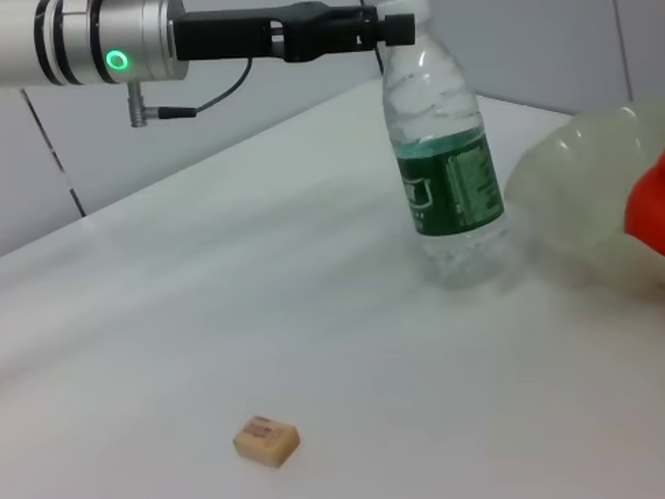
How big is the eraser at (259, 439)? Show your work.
Physical size ≈ 3.6 cm
Edge pixels: (238, 433), (295, 450)
Size in pixels = √((295 - 238)² + (450 - 433)²) = 59 px
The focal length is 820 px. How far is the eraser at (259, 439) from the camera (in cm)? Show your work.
Distance = focal length · physical size / size in pixels = 820 · 3.6 / 59 = 50.0 cm
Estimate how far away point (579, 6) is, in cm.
69.3
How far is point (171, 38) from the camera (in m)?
0.506
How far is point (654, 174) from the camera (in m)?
0.502
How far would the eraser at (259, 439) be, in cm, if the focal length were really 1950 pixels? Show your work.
Distance = focal length · physical size / size in pixels = 1950 · 3.6 / 59 = 119.0 cm
